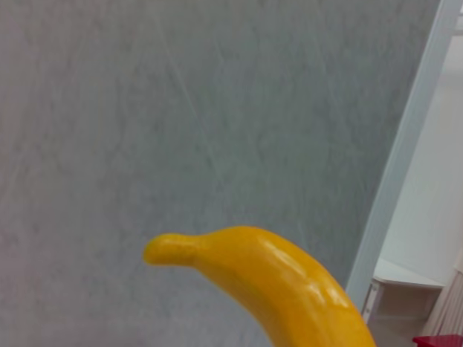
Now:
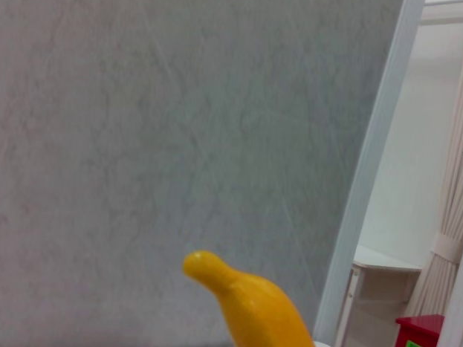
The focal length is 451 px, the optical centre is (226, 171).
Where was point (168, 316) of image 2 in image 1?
[176, 337]
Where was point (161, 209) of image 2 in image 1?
[173, 230]
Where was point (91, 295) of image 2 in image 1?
[100, 314]
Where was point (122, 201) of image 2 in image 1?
[133, 222]
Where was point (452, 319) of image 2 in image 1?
out of view
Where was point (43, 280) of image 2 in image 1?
[52, 299]
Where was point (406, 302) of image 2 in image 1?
[425, 319]
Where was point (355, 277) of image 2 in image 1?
[374, 292]
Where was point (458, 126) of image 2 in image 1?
out of view
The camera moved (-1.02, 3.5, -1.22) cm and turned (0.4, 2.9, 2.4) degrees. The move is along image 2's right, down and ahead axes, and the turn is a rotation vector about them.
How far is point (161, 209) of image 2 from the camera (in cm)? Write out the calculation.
Match in image 1: (173, 230)
Lens distortion: small
Without the rotation = (173, 230) rotated by (-0.4, -2.9, -2.4) degrees = (152, 236)
Parallax in y = 236 - 209 = 27 px
Pixels from centre = 236 - 171 = 65 px
Depth = (focal length · move down - pixels from centre · move ahead) / parallax = (451 · 3.5 - 65 · (-1.22)) / 27 = (1578.5 - (-79.3)) / 27 = 1657.8 / 27 = 61.4 cm
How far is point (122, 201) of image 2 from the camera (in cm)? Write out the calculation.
Match in image 1: (133, 222)
Lens distortion: small
Without the rotation = (133, 222) rotated by (-0.4, -2.9, -2.4) degrees = (111, 230)
Parallax in y = 230 - 201 = 29 px
Pixels from centre = 230 - 171 = 59 px
Depth = (focal length · move down - pixels from centre · move ahead) / parallax = (451 · 3.5 - 59 · (-1.22)) / 29 = (1578.5 - (-71.98)) / 29 = 1650.48 / 29 = 56.9 cm
